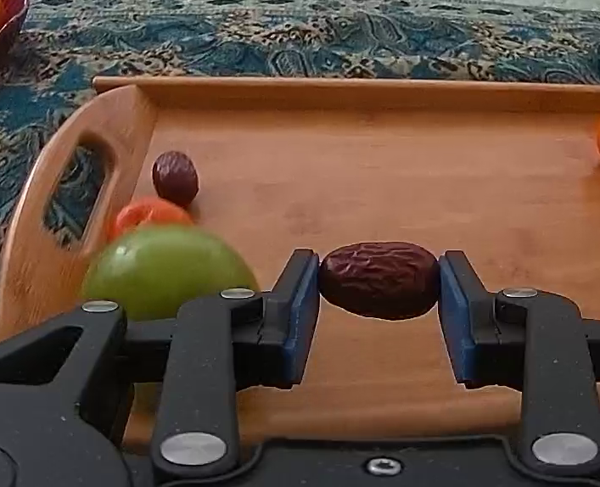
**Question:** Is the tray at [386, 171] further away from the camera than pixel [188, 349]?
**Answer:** yes

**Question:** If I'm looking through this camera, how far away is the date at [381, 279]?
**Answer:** approximately 143mm

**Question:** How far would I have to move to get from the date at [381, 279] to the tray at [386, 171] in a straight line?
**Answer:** approximately 188mm

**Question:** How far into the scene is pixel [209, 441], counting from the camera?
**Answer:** approximately 69mm

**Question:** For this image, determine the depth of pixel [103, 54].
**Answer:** approximately 456mm

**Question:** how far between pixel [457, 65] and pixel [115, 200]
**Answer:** approximately 275mm

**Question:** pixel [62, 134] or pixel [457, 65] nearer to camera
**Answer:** pixel [62, 134]

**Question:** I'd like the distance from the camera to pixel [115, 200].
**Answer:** approximately 287mm

